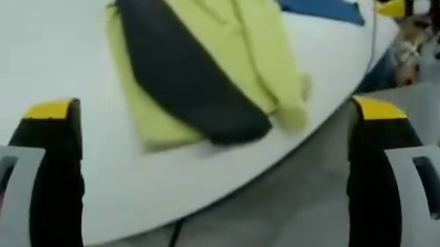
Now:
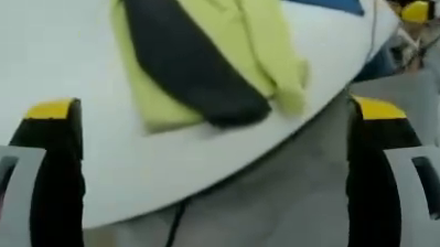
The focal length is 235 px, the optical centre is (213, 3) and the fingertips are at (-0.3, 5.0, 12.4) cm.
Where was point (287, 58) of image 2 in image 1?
[288, 72]
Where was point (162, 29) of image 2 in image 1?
[160, 43]
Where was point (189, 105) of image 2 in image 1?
[188, 123]
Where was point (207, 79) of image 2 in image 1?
[207, 96]
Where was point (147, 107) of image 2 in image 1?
[145, 126]
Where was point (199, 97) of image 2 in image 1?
[198, 115]
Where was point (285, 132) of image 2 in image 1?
[286, 148]
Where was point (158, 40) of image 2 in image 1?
[156, 55]
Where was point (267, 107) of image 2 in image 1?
[267, 124]
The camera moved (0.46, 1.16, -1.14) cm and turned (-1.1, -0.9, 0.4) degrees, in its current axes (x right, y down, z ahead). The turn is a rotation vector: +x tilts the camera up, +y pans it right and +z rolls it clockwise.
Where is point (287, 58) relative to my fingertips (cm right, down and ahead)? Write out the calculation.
Same point in image 1: (288, 72)
Lens distortion: too large to triangulate
Depth ≈ 31.9 cm
Right of the camera ≈ 10.6 cm
Down from the camera ≈ 8.0 cm
From the fingertips = (right, down, depth) - fingertips = (10.6, 8.0, 31.9) - (-0.3, 5.0, 12.4) = (10.9, 3.0, 19.5) cm
Between the fingers? no
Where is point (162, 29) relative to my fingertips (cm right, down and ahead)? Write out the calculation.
Same point in image 1: (160, 43)
Lens distortion: small
With the camera's turn undone = (160, 43) rotated by (1.1, 0.9, -0.4) degrees = (164, 39)
Disparity in y = 39 - 29 = 10 px
Pixels from centre = 39 - 3 = 36 px
Depth = (focal length · move down - pixels from centre · move ahead) / disparity = (235 · 1.16 - 36 · (-1.14)) / 10 = (272.6 - (-41.04)) / 10 = 313.64 / 10 = 31.4 cm
Right of the camera ≈ -7.0 cm
Down from the camera ≈ 3.5 cm
From the fingertips = (right, down, depth) - fingertips = (-7.0, 3.5, 31.4) - (-0.3, 5.0, 12.4) = (-6.7, -1.5, 19.0) cm
Between the fingers? no
